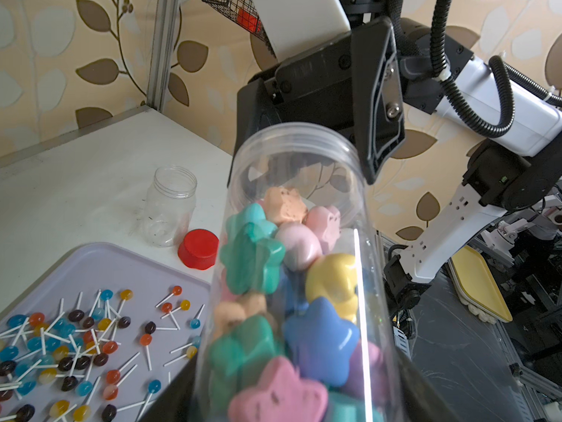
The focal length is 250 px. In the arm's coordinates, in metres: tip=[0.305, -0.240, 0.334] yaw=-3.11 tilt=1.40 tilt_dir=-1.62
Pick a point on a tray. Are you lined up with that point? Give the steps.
Tray: at (101, 266)
Going straight down, the gripper lands at: (302, 359)
Error right in the picture ≈ -0.193 m
Error up in the picture ≈ 0.214 m
Picture right, in the arm's axes = (cos(yaw), sin(yaw)) = (cos(-3.11), sin(-3.11)) = (-1.000, -0.032)
Picture up, in the arm's axes = (-sin(yaw), cos(yaw)) = (0.032, -1.000)
Move = error right × picture right + error up × picture up = -0.193 × (-1.000, -0.032) + 0.214 × (0.032, -1.000) = (0.200, -0.208) m
Goal = tip + move = (0.305, -0.240) + (0.200, -0.208) = (0.505, -0.448) m
Distance to move = √(0.200² + (-0.208)²) = 0.289 m
Lined up (within 0.02 m)? 0.289 ≥ 0.02, so no
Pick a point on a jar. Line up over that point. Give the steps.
Jar: at (171, 191)
Going straight down, the gripper lands at: (302, 359)
Error right in the picture ≈ -0.134 m
Error up in the picture ≈ 0.281 m
Picture right, in the arm's axes = (cos(yaw), sin(yaw)) = (cos(-3.11), sin(-3.11)) = (-1.000, -0.032)
Picture up, in the arm's axes = (-sin(yaw), cos(yaw)) = (0.032, -1.000)
Move = error right × picture right + error up × picture up = -0.134 × (-1.000, -0.032) + 0.281 × (0.032, -1.000) = (0.143, -0.277) m
Goal = tip + move = (0.305, -0.240) + (0.143, -0.277) = (0.448, -0.517) m
Distance to move = √(0.143² + (-0.277)²) = 0.312 m
Lined up already (within 0.02 m)? 0.312 ≥ 0.02, so no
